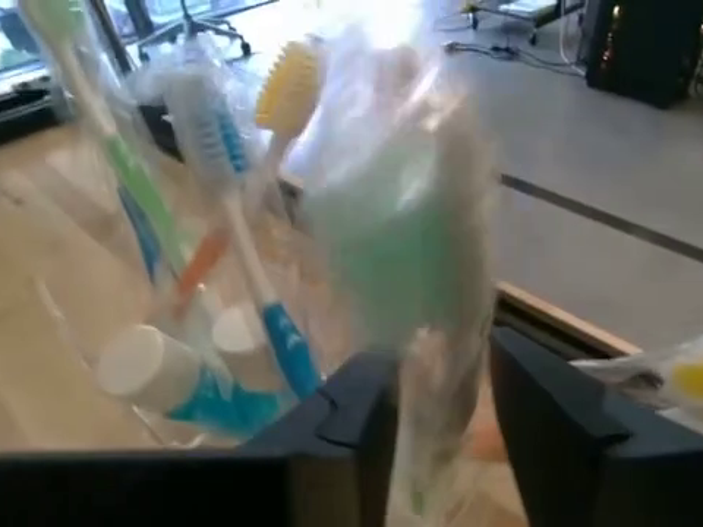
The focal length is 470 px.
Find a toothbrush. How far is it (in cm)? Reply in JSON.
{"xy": [63, 30], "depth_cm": 16.3}
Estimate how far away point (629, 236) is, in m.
1.597
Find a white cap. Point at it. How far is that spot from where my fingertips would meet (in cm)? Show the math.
Where the fingertips would meet: pixel (452, 343), depth: about 10.9 cm
White cap: pixel (148, 368), depth: about 13.6 cm
Forward = object depth - fingertip depth = 13.6 - 10.9 = 2.7 cm
Right of the fingertips: about -8.5 cm
Down from the fingertips: about 1.2 cm
Straight-line distance = sqrt(forward^2 + right^2 + down^2) = sqrt(2.7^2 + (-8.5)^2 + 1.2^2) = 9.0 cm
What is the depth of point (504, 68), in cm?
269.5
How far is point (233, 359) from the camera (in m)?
0.134
